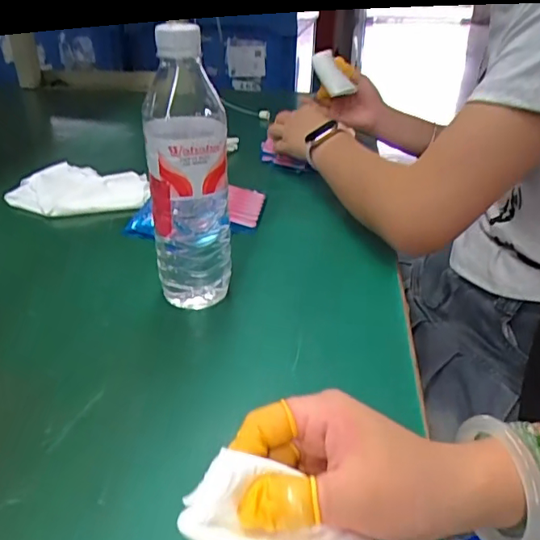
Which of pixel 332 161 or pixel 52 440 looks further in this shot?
pixel 332 161

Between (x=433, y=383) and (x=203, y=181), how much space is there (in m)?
0.366

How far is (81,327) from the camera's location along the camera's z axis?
459 millimetres

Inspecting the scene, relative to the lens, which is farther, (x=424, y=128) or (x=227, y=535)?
(x=424, y=128)

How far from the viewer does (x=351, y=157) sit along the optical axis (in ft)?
2.059

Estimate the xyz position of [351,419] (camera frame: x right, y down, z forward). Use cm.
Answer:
(4.1, 7.5, 26.8)

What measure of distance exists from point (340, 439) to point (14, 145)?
1350mm

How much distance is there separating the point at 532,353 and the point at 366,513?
419 mm

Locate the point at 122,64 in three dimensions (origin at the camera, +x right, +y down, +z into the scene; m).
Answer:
(-0.448, -0.624, 1.622)

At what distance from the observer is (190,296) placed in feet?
1.567

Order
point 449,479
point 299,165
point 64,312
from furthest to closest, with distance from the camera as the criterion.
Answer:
1. point 299,165
2. point 64,312
3. point 449,479

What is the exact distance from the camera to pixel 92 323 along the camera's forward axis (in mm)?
461

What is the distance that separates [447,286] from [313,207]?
203 millimetres

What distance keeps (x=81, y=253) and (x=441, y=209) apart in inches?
14.15

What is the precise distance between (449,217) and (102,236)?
36.9 centimetres

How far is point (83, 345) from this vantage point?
440 mm

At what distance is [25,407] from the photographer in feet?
1.255

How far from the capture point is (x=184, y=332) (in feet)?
1.512

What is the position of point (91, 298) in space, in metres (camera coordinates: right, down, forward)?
(-0.162, 0.026, 0.484)

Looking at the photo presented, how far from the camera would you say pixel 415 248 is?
549 millimetres

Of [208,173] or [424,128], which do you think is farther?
[424,128]

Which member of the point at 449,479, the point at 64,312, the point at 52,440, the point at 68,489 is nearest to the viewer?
the point at 449,479

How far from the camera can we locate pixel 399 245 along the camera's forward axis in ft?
1.827
